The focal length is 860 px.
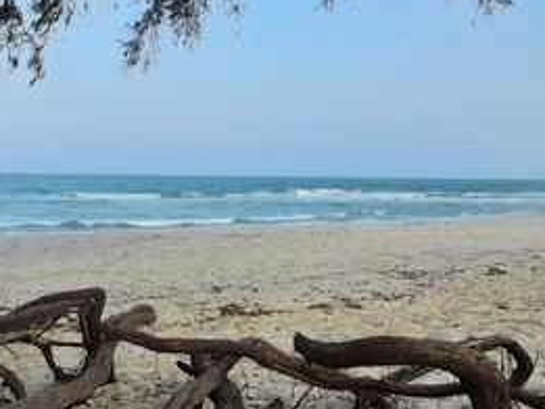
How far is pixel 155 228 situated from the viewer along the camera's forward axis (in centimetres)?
2311

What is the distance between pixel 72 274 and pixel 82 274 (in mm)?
143

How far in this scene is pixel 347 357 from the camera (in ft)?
9.25

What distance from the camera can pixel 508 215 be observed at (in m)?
29.7

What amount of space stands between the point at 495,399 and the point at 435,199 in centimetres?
4761

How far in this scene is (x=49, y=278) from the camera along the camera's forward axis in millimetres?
11052

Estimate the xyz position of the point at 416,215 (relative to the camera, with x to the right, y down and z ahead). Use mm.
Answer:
(5182, 421, 32476)

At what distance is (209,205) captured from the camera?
38.4 meters

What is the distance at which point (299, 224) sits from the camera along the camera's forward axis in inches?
1008

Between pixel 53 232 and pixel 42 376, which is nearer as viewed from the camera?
pixel 42 376

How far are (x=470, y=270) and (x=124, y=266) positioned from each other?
4.89m

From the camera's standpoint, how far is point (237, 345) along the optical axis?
2883 mm

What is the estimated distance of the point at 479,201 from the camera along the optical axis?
47.8m

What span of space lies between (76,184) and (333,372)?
64344 mm

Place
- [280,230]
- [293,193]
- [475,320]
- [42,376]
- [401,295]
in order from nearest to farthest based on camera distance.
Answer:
[42,376] → [475,320] → [401,295] → [280,230] → [293,193]

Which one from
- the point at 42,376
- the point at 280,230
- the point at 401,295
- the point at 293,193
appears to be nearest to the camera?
the point at 42,376

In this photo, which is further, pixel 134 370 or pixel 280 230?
pixel 280 230

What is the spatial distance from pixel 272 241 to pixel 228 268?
5066mm

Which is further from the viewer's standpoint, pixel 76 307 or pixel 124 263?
pixel 124 263

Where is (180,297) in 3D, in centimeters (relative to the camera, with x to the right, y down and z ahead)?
(-96, 97, 894)

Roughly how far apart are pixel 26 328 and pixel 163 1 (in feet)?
7.00

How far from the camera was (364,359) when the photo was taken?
111 inches

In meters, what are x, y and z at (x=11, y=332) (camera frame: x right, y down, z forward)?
(-0.99, 0.49, 3.18)
